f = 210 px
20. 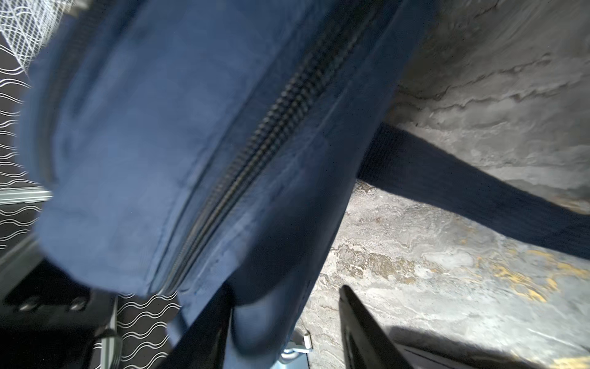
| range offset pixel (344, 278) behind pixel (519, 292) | 152 mm. |
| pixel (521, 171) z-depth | 150 mm. |
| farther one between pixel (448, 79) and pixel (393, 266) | Pixel (393, 266). |
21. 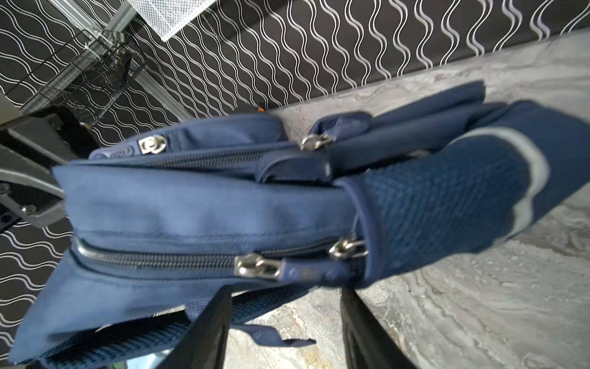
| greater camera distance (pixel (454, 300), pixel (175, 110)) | Pixel (175, 110). |
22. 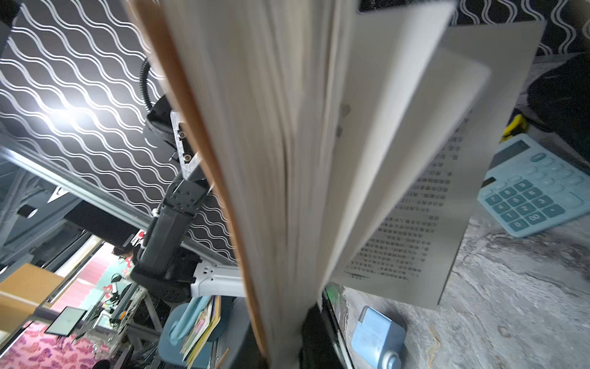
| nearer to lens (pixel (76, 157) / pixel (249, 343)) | Pixel (249, 343). |
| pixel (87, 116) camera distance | 588 mm. |
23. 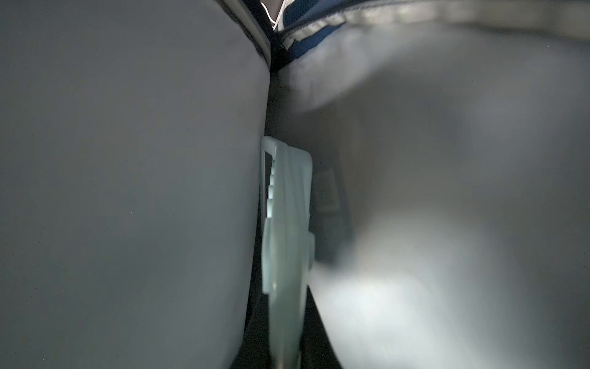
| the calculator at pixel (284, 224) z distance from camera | 74 mm. |
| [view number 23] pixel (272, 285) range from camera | 69 mm. |
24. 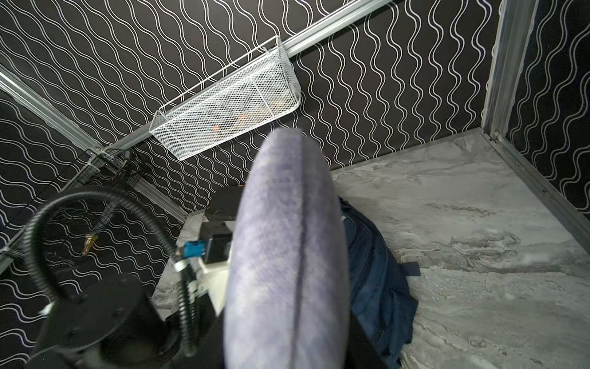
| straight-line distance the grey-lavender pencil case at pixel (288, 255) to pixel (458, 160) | 673 mm. |
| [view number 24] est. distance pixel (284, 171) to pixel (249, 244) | 28 mm. |
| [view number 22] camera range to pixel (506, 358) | 282 mm. |
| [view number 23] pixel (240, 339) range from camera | 165 mm. |
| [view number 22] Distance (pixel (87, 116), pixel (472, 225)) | 978 mm. |
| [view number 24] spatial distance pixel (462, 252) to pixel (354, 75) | 452 mm. |
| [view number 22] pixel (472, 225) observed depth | 395 mm. |
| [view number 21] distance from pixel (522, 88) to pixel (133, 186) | 520 mm. |
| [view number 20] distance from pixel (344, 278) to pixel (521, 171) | 229 mm. |
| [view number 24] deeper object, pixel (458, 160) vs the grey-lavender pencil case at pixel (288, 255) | Pixel (458, 160). |
